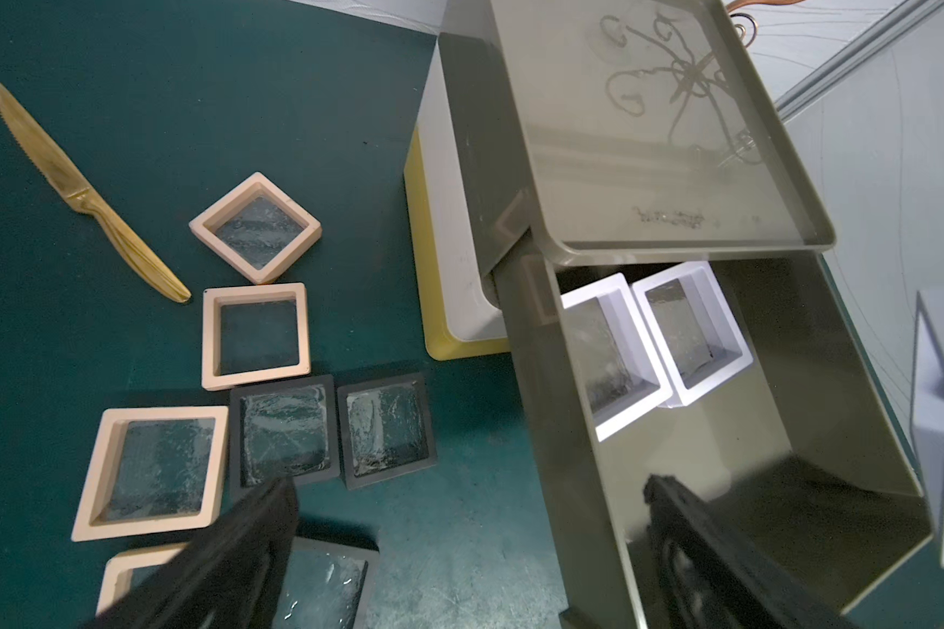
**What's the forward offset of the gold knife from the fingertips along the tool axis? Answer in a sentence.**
It's 19.0 centimetres.

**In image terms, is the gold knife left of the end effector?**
Yep.

